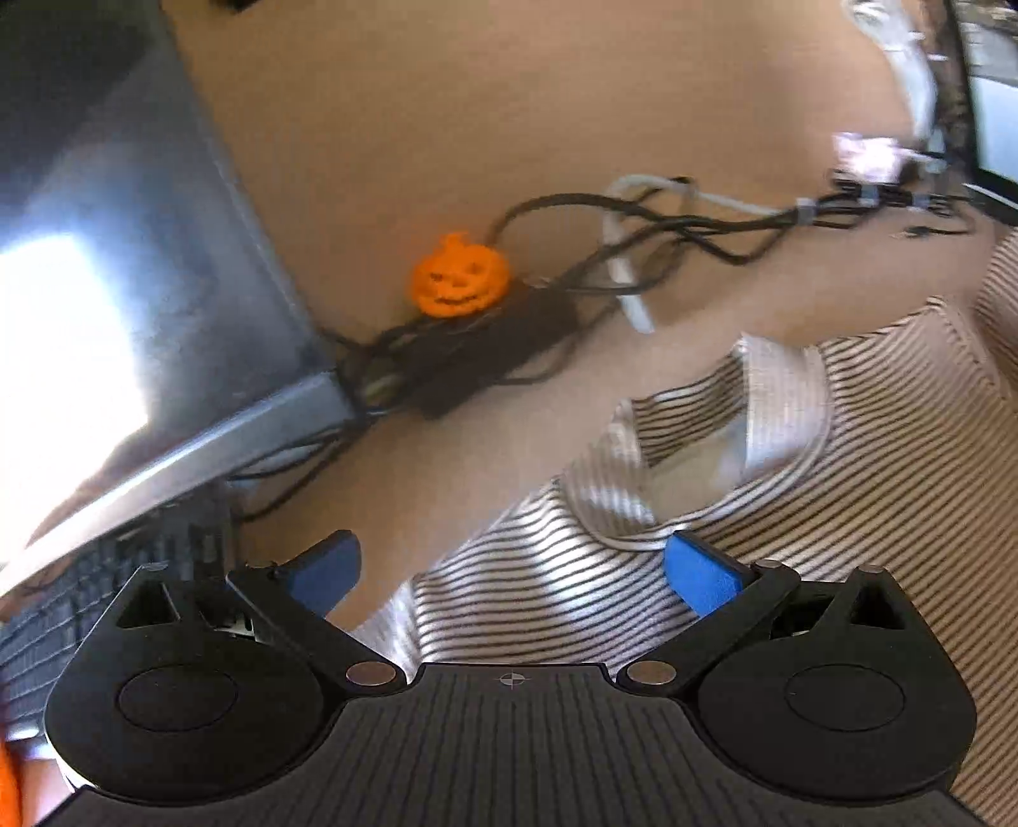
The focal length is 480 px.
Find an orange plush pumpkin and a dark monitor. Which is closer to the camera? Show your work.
Orange plush pumpkin: pixel (461, 280), depth ≈ 27.4 cm
Dark monitor: pixel (164, 357), depth ≈ 12.5 cm
Compare the depths: 12.5 < 27.4
Answer: dark monitor
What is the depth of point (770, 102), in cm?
24.9
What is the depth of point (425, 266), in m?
0.28
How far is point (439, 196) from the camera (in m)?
0.28
